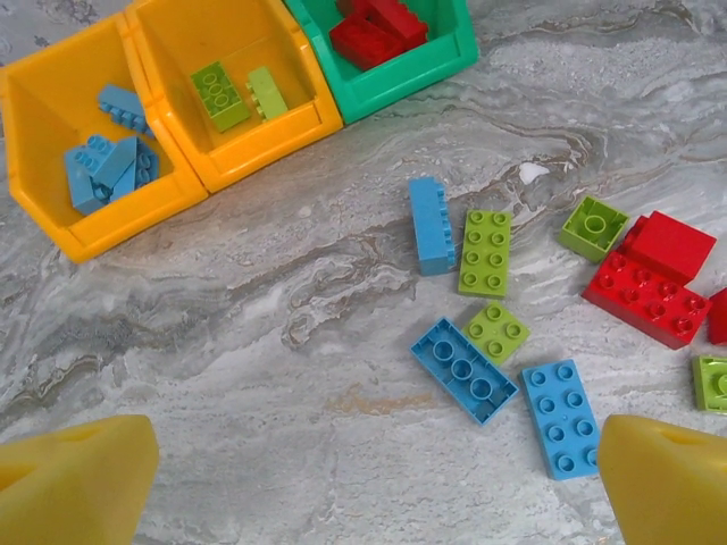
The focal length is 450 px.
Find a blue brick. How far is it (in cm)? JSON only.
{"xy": [560, 417], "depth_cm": 25.7}
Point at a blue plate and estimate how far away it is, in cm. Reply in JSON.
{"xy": [466, 369], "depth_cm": 27.8}
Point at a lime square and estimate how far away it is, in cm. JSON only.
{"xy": [496, 330], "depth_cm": 28.2}
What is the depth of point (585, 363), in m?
0.283
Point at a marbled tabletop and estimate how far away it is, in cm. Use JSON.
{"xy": [227, 341], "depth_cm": 33.2}
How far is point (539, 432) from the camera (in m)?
0.258
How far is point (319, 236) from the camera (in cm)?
35.2
